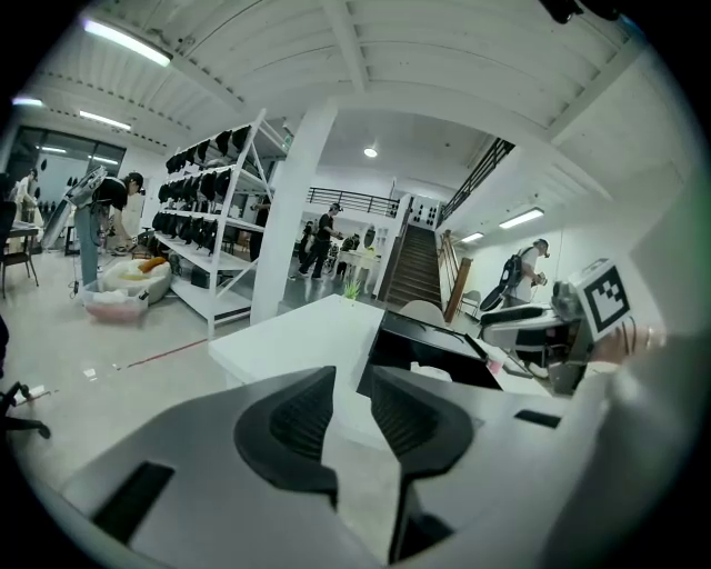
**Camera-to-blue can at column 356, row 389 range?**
Not in view

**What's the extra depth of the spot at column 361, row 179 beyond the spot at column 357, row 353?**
6.602 m

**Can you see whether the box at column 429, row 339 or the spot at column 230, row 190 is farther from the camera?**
The spot at column 230, row 190

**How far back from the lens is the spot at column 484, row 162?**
2.743 m

